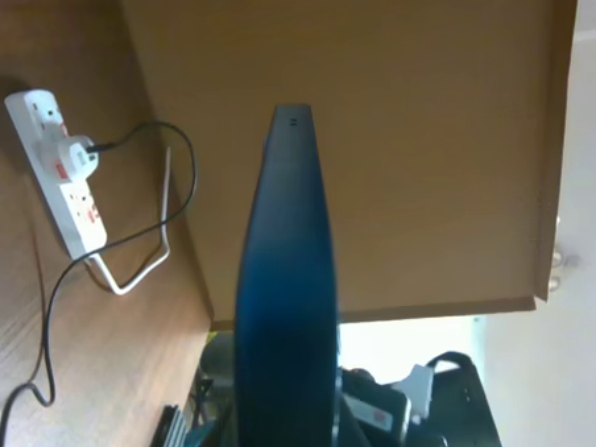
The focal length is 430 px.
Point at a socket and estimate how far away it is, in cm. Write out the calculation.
Pixel: (30, 104)
Edges: (26, 91), (92, 249)
Size in pixels = √((92 - 26)² + (249 - 91)²) = 171 px
Actual size ≈ 19.8 cm
Depth = focal length · actual size / size in pixels = 430 · 19.8 / 171 = 49.8 cm
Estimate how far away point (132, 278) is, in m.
0.697
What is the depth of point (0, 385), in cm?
41.1
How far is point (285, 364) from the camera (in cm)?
6.3
